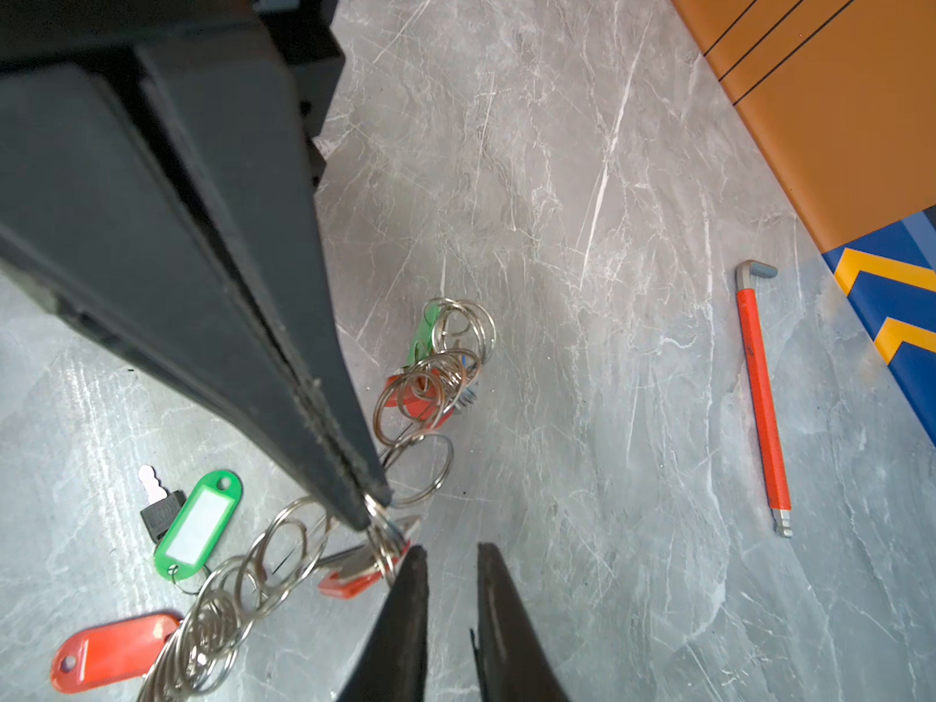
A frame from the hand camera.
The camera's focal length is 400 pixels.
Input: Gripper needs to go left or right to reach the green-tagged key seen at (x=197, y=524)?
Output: Going by the photo, left.
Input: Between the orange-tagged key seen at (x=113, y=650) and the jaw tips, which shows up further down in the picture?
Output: In the picture, the orange-tagged key seen at (x=113, y=650) appears further down.
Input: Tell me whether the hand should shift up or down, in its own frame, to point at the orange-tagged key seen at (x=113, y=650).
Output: The gripper should go down.
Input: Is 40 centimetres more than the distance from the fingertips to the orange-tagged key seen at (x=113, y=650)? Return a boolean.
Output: true
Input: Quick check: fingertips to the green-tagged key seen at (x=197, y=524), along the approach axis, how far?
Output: Around 7.6 centimetres to go.
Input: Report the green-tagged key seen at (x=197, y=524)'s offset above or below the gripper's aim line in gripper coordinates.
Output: Go 7.8 centimetres down.
